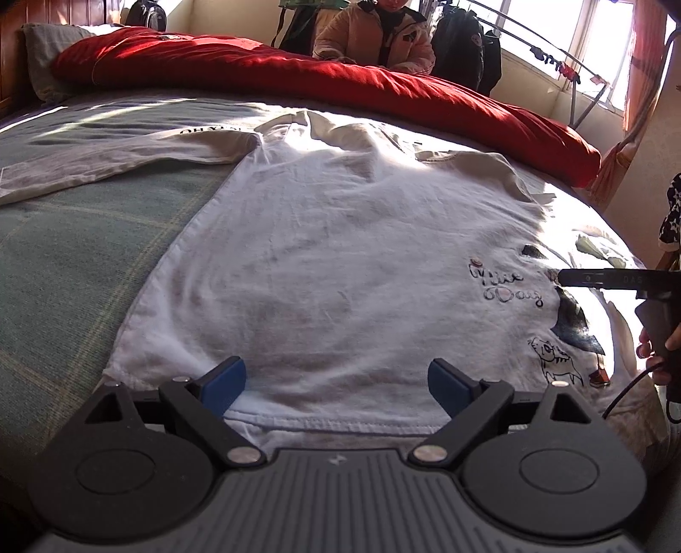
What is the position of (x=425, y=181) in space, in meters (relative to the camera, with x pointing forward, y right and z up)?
(0.373, 0.111, 0.133)

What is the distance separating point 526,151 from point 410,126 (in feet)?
1.220

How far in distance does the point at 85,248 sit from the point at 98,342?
0.090 meters

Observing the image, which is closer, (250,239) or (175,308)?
(175,308)

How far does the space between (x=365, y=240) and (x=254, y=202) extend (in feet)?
0.319

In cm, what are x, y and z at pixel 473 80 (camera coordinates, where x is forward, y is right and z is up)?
(122.1, 67.5, 102.5)

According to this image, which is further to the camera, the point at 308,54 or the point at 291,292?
the point at 308,54

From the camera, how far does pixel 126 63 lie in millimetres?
545

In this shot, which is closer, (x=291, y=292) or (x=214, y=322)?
(x=214, y=322)

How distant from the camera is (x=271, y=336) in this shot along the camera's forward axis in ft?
0.542

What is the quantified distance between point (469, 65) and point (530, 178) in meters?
1.035

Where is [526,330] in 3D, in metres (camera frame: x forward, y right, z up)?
(0.213, 0.147, -0.033)

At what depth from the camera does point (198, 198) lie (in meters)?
0.249

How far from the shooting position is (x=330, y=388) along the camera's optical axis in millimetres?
151

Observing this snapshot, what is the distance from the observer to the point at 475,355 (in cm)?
18.6

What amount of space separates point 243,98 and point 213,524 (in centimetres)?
73.5

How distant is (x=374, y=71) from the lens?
2.186 feet

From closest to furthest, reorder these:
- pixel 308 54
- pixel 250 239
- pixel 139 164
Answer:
pixel 250 239, pixel 139 164, pixel 308 54

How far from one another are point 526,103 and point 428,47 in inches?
62.40

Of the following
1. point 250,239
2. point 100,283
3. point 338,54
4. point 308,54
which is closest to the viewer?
point 100,283

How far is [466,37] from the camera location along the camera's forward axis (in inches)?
44.65

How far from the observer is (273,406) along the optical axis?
13.8 centimetres

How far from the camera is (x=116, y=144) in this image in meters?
0.304
